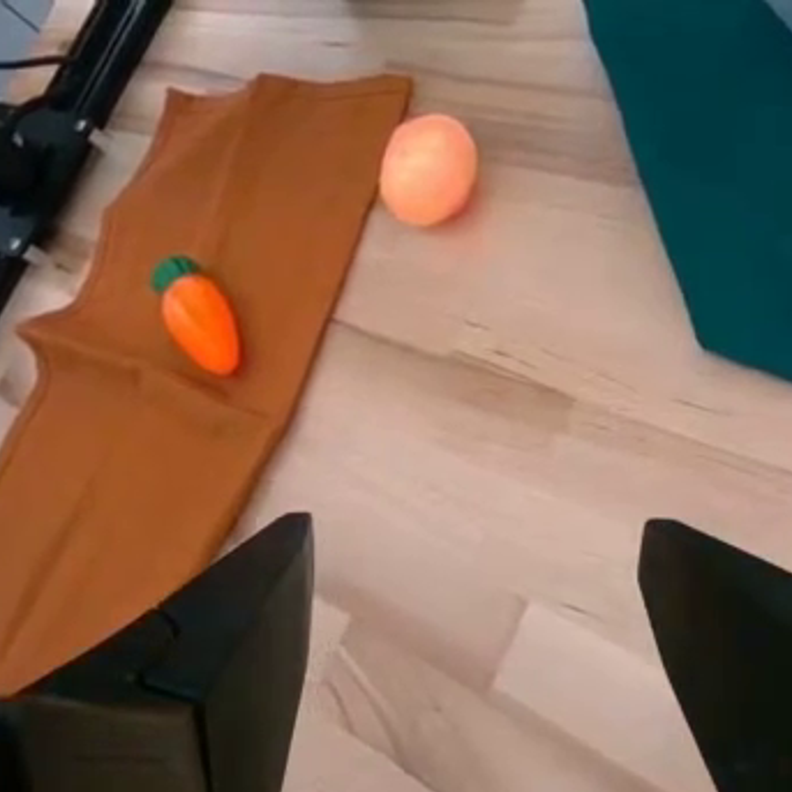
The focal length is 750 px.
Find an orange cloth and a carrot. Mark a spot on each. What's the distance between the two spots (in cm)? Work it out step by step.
Orange cloth: at (114, 488), depth ~ 46.9 cm
Carrot: at (197, 303), depth ~ 44.5 cm
Offset in the image plane ~ 12.6 cm
Depth offset = 46.9 - 44.5 = 2.4 cm
Straight-line distance = sqrt(offset in the image plane**2 + depth offset**2) = sqrt(12.6**2 + 2.4**2) = 12.8 cm
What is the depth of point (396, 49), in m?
0.484
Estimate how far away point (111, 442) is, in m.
0.483
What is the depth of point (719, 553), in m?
0.094
